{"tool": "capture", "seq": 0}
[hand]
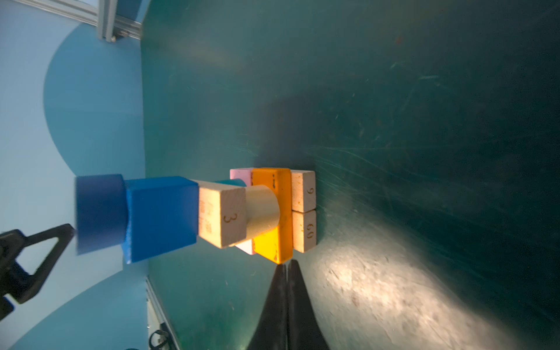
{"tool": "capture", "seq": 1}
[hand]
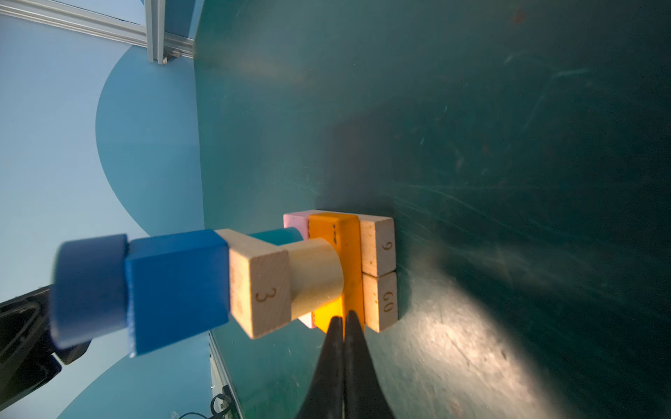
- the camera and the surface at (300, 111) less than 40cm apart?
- Yep
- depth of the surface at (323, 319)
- Roughly 12.2cm
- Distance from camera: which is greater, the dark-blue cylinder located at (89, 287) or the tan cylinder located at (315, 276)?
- The tan cylinder
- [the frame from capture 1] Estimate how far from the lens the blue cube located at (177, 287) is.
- Roughly 7.9cm
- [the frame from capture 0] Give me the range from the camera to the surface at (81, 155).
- Roughly 51.9cm
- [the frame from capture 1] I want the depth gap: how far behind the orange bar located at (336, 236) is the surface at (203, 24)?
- Roughly 36.5cm
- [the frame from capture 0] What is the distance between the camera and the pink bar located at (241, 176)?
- Roughly 15.1cm
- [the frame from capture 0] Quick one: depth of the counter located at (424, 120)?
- Roughly 9.1cm
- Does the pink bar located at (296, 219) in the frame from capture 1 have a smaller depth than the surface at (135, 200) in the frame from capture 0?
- Nope
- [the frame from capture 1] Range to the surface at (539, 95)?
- Roughly 7.1cm
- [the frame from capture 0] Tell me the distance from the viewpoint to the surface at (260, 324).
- Roughly 6.1cm
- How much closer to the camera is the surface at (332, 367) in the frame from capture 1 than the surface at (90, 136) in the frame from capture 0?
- 46.2cm
